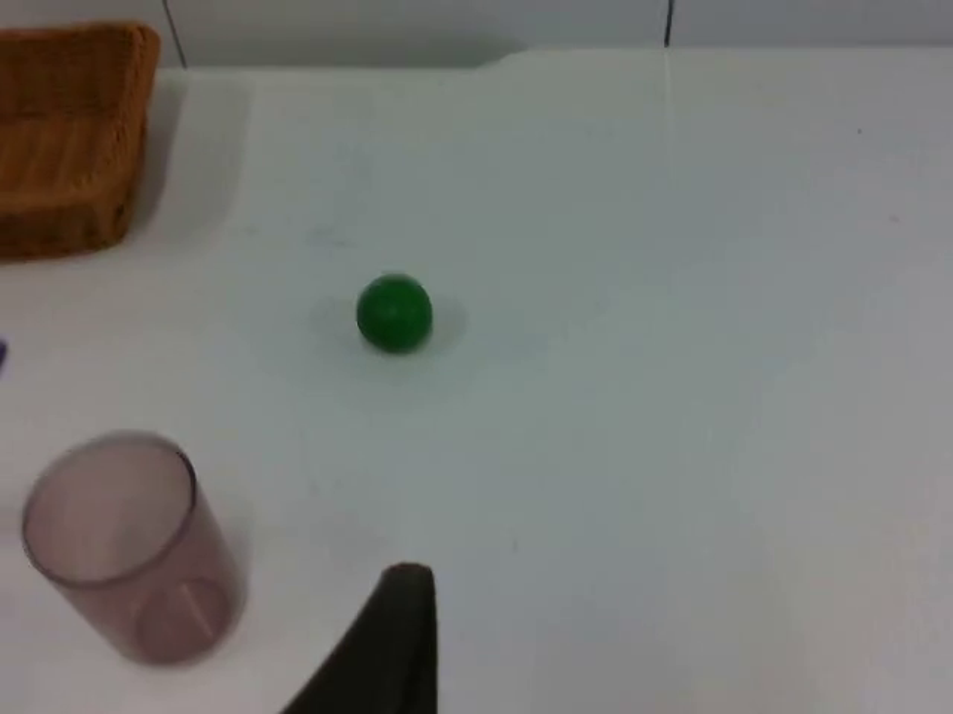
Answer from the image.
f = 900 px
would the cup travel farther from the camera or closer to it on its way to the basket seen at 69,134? farther
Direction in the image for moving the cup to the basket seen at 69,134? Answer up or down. up
